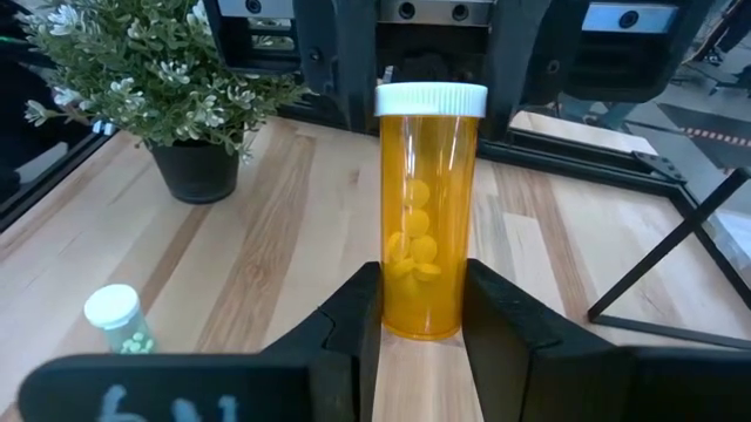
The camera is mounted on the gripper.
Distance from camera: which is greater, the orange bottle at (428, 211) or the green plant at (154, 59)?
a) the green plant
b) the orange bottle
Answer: a)
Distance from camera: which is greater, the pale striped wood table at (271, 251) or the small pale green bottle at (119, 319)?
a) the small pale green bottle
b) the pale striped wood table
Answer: b)
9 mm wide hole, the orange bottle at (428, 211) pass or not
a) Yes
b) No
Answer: b)
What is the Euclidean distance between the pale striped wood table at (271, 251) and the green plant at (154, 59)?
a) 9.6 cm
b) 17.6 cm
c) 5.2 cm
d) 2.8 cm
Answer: b)
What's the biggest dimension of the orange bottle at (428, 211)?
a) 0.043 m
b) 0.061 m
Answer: b)
